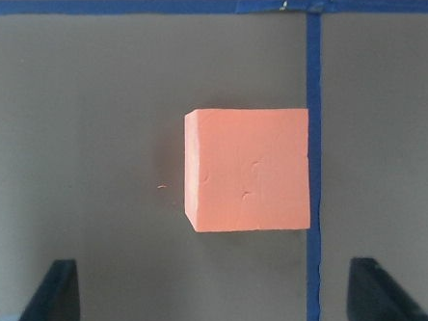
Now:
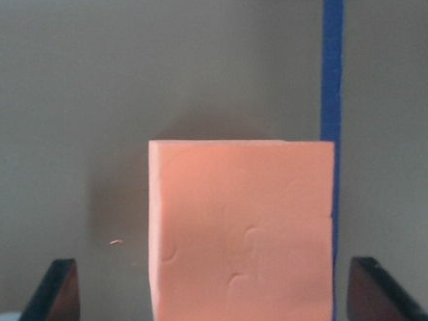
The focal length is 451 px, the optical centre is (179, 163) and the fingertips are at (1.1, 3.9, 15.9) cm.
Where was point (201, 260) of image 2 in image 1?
[224, 182]
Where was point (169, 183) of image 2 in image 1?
[203, 133]
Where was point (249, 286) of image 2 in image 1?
[255, 200]
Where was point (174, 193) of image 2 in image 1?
[207, 139]
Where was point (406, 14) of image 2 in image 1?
[366, 29]
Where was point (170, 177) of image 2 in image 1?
[204, 130]
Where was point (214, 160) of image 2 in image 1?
[231, 120]
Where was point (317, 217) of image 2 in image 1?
[298, 156]
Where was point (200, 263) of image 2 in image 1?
[223, 184]
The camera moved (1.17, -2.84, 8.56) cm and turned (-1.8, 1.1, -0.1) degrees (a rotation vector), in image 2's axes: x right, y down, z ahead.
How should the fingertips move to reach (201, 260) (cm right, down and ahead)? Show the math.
In image 1: (224, 182)
Lens distortion: small
Without the rotation = (224, 182) rotated by (1.8, -1.1, 0.1) degrees = (215, 168)
Parallax in y = 168 - 260 = -92 px
Pixels from centre = 168 - 163 = 5 px
Depth = (focal length × move down - pixels from centre × move ahead) / parallax = (451 × (-2.84) - 5 × 8.56) / (-92) = (-1280.84 - 42.8) / (-92) = -1323.64 / (-92) = 14.4 cm
Right of the camera = (x - centre x) × depth / focal length = (201 - 179) × 14.4 / 451 = 0.7 cm
Down from the camera = (y - centre y) × depth / focal length = (260 - 163) × 14.4 / 451 = 3.1 cm
Offset = (right, down, depth) - fingertips = (0.7, 3.1, 14.4) - (1.1, 3.9, 15.9) = (-0.4, -0.8, -1.5) cm
Would the fingertips close on that exact spot? maybe
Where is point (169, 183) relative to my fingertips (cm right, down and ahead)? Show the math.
In image 1: (203, 133)
Lens distortion: small
Without the rotation = (203, 133) rotated by (1.8, -1.1, 0.1) degrees = (194, 119)
Parallax in y = 119 - 183 = -64 px
Pixels from centre = 119 - 163 = -44 px
Depth = (focal length × move down - pixels from centre × move ahead) / parallax = (451 × (-2.84) - (-44) × 8.56) / (-64) = (-1280.84 - (-376.64)) / (-64) = -904.2 / (-64) = 14.1 cm
Right of the camera = (x - centre x) × depth / focal length = (169 - 179) × 14.1 / 451 = -0.3 cm
Down from the camera = (y - centre y) × depth / focal length = (183 - 163) × 14.1 / 451 = 0.6 cm
Offset = (right, down, depth) - fingertips = (-0.3, 0.6, 14.1) - (1.1, 3.9, 15.9) = (-1.4, -3.3, -1.8) cm
Would the fingertips close on that exact spot? no
